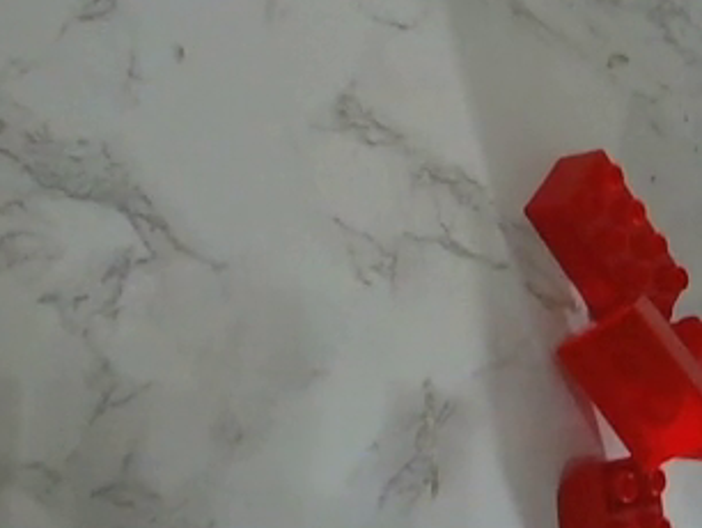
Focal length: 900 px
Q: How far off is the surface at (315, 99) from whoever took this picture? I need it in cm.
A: Estimated at 27.2 cm.
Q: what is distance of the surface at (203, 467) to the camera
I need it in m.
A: 0.239 m from the camera.
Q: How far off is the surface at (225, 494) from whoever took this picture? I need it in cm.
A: 24.3 cm, roughly.
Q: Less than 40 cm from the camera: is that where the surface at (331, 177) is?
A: Yep
